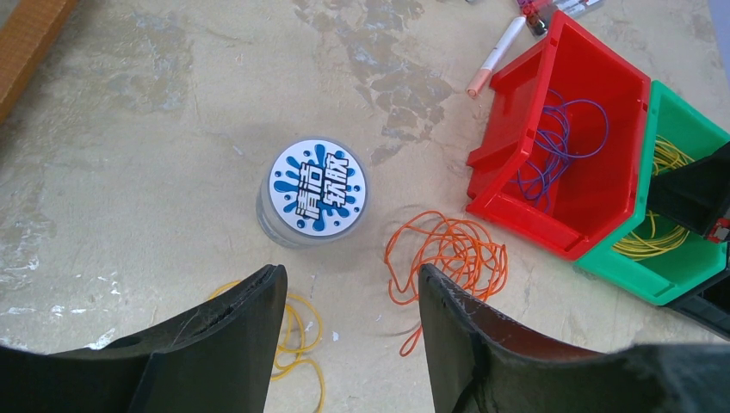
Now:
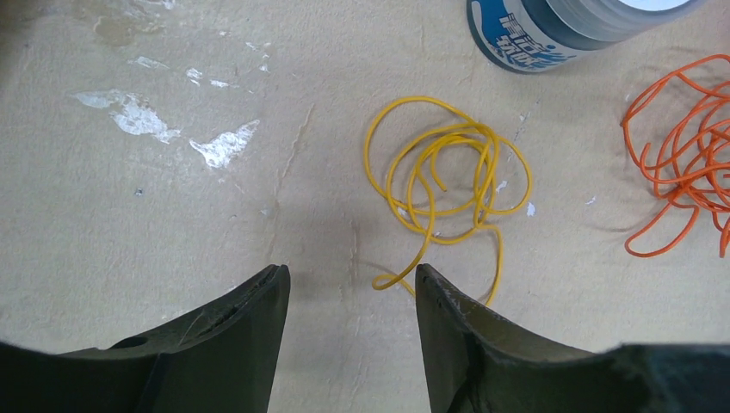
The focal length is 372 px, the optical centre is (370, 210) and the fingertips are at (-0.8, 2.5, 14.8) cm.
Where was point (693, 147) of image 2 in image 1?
[439, 263]
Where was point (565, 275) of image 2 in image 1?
[374, 376]
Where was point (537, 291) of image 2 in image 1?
[356, 393]
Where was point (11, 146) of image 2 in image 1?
out of view
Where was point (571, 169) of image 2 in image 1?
[357, 300]
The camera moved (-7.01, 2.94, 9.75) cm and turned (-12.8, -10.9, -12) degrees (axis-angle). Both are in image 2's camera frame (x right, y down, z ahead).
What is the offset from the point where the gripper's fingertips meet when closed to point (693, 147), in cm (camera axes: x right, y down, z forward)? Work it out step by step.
In image 1: (439, 263)
Lens distortion: small
Without the rotation = (439, 263) rotated by (12.8, 10.9, 12) degrees = (510, 202)
Shift in x = 510 − 693 = -183 px
Pixels from centre = 510 − 370 = 140 px
Depth = (focal length × move right − pixels from centre × move ahead) ÷ shift = (372 × (-7.01) − 140 × 9.75) ÷ (-183) = (-2607.72 − 1365) ÷ (-183) = -3972.72 ÷ (-183) = 21.7 cm
Right of the camera ≈ 19.1 cm
Down from the camera ≈ -3.7 cm
From the fingertips = (right, down, depth) − fingertips = (19.1, -3.7, 21.7) − (-0.8, 2.5, 14.8) = (19.9, -6.2, 6.9) cm
Is that point where the fingertips would close? no
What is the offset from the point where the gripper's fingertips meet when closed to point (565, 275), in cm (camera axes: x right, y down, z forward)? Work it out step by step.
In image 1: (374, 376)
Lens distortion: small
Without the rotation = (374, 376) rotated by (12.8, 10.9, 12) degrees = (418, 290)
Shift in x = 418 − 565 = -147 px
Pixels from centre = 418 − 370 = 48 px
Depth = (focal length × move right − pixels from centre × move ahead) ÷ shift = (372 × (-7.01) − 48 × 9.75) ÷ (-147) = (-2607.72 − 468) ÷ (-147) = -3075.72 ÷ (-147) = 20.9 cm
Right of the camera = (x − centre x) × depth ÷ focal length = (565 − 370) × 20.9 ÷ 372 = 11.0 cm
Down from the camera = (y − centre y) × depth ÷ focal length = (275 − 210) × 20.9 ÷ 372 = 3.7 cm
From the fingertips = (right, down, depth) − fingertips = (11.0, 3.7, 20.9) − (-0.8, 2.5, 14.8) = (11.8, 1.2, 6.1) cm
Is that point where the fingertips would close? no
